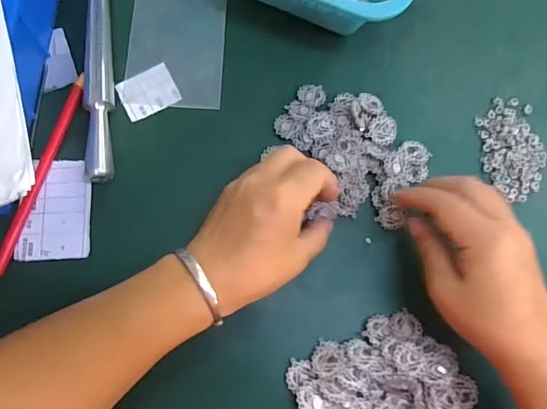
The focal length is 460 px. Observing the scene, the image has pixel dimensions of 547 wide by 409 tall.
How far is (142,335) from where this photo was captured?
0.840 feet

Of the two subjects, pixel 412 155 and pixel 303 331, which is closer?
pixel 303 331

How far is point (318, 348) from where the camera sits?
338 mm

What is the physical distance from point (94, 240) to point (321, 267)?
0.572 feet

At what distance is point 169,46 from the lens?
1.236 feet

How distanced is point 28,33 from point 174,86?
0.375 feet

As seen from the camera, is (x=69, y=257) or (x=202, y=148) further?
(x=202, y=148)

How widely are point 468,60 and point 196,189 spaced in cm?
26.5

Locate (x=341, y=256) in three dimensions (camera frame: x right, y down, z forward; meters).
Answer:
(0.051, 0.040, 0.359)

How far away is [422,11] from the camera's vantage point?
41.8 centimetres

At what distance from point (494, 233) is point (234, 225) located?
15.6cm

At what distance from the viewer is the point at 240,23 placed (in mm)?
390

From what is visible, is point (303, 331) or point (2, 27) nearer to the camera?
point (2, 27)

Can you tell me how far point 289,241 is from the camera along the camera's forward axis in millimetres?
287

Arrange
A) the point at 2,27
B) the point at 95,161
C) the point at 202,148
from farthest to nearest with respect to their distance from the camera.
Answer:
the point at 202,148 → the point at 95,161 → the point at 2,27

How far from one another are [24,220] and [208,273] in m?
0.16

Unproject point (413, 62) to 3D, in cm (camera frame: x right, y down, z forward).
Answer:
(12.1, -12.6, 40.6)

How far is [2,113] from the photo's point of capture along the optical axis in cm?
25.4

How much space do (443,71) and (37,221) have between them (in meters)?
0.36

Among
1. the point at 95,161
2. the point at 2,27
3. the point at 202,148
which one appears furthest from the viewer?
the point at 202,148

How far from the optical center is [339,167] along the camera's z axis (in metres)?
0.35

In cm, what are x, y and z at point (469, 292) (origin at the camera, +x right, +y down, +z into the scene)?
(11.9, 5.3, 29.2)

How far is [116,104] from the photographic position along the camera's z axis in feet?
1.17
